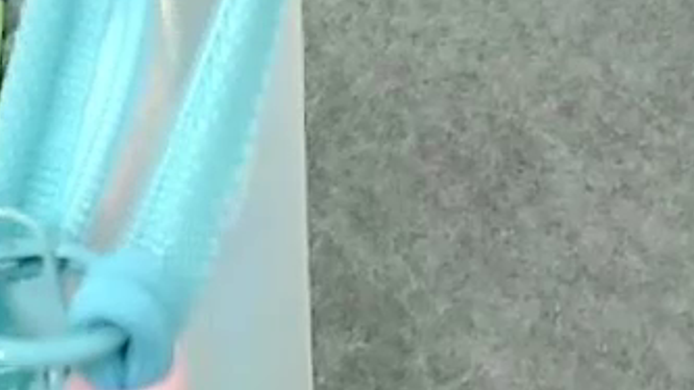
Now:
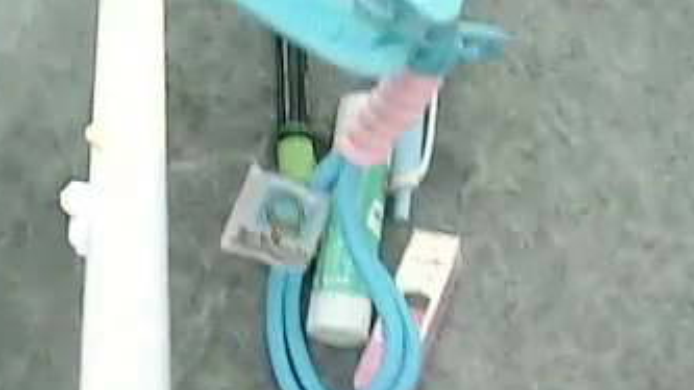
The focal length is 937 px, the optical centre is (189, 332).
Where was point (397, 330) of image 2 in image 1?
moved
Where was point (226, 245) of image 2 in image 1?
moved
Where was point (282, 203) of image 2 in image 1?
moved
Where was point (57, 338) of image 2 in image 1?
out of view
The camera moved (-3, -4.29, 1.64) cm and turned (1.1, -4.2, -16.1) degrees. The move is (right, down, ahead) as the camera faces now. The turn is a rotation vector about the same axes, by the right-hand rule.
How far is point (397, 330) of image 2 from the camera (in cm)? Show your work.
Match in image 1: it moved, so can't triangulate
Estimated depth ≈ 29.4 cm
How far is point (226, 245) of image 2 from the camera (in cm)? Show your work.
Match in image 1: it moved, so can't triangulate
Estimated depth ≈ 30.4 cm
